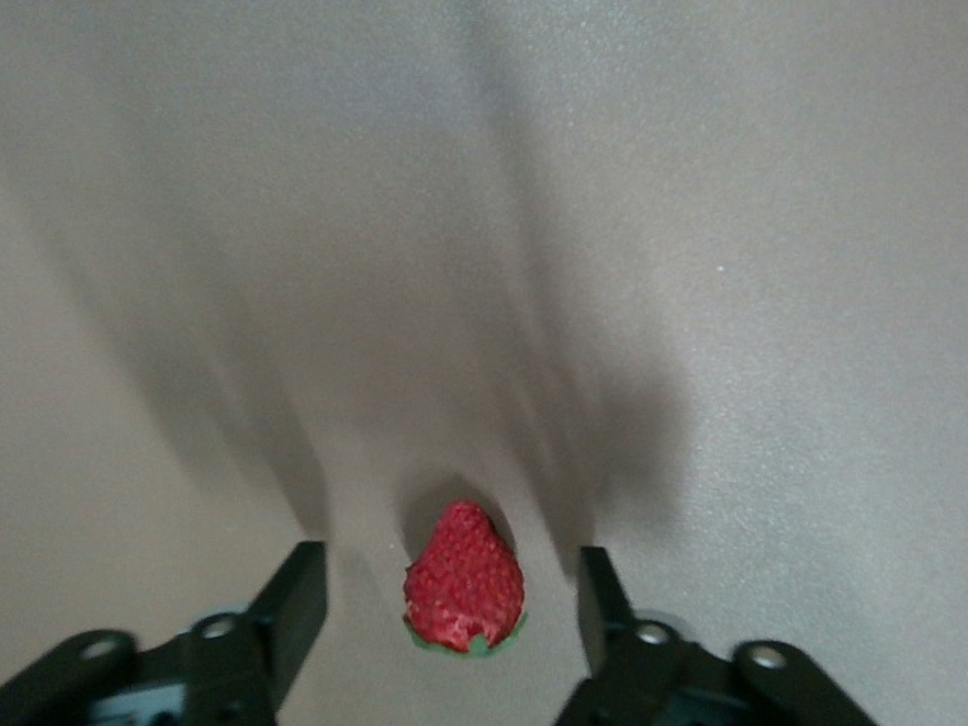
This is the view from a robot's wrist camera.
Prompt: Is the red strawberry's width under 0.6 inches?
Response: Nope

